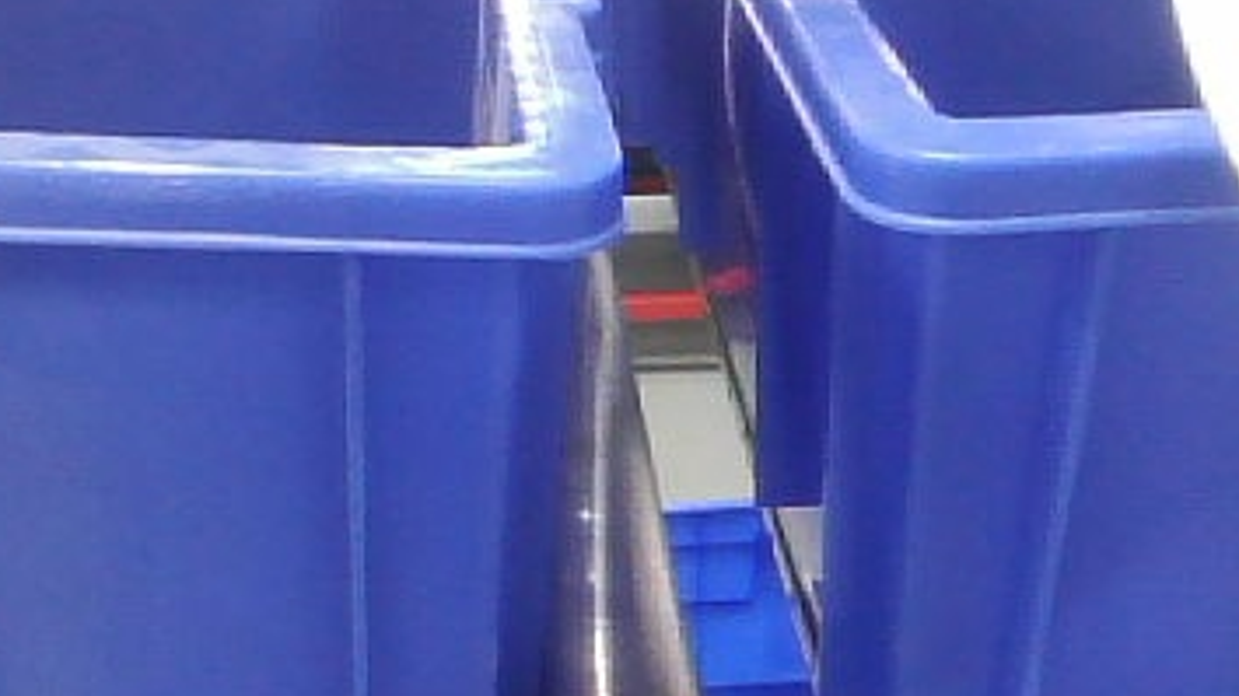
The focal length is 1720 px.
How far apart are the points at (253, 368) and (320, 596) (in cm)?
5.1
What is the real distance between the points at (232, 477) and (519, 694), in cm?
9.6
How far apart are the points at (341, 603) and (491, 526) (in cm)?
3.5
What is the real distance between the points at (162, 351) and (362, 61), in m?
0.329
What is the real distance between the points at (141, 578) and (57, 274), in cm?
6.5
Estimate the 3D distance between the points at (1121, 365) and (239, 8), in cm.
38.6
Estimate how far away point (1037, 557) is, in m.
0.348
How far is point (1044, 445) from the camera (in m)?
0.337
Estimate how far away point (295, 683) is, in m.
0.361
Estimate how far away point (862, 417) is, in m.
0.368
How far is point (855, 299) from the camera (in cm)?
35.2
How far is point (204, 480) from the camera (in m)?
0.333
